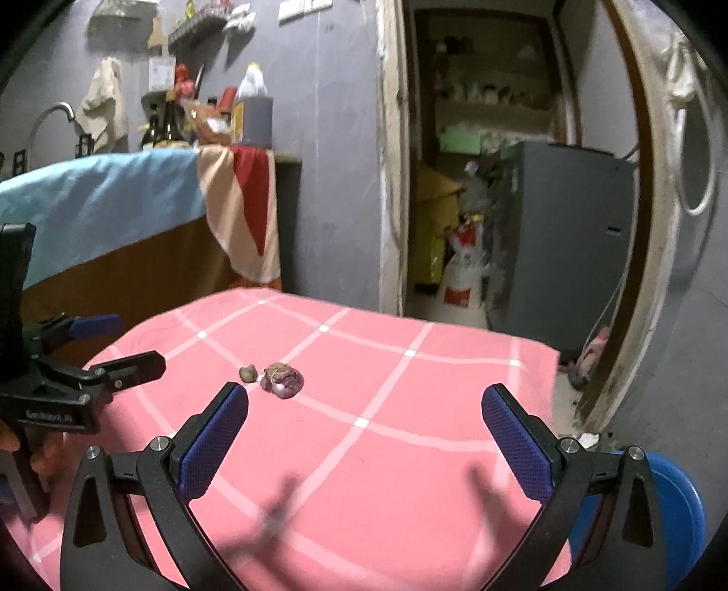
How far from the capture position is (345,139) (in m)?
0.570

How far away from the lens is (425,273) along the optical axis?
5.213 feet

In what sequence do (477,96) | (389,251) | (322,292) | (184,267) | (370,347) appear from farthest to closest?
(477,96) → (322,292) → (389,251) → (184,267) → (370,347)

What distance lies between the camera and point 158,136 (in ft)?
1.685

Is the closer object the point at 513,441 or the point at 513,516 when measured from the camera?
the point at 513,441

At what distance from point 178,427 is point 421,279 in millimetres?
1548

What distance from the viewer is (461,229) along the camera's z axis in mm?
1405

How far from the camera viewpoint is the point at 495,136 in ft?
4.521

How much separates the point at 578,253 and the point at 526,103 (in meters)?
1.232

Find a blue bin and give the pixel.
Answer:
(674, 509)

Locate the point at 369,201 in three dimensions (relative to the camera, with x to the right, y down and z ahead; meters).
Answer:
(0.019, -0.234, 0.616)

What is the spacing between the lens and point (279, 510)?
12.1cm

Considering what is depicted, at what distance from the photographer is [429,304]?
1.539m

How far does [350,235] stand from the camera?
0.665 metres

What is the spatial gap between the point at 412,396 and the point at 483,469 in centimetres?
9.3

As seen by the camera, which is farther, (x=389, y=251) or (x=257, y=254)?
(x=389, y=251)

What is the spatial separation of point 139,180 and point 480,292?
156.1 cm

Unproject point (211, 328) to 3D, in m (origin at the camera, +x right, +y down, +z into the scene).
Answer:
(-0.178, 0.031, 0.300)
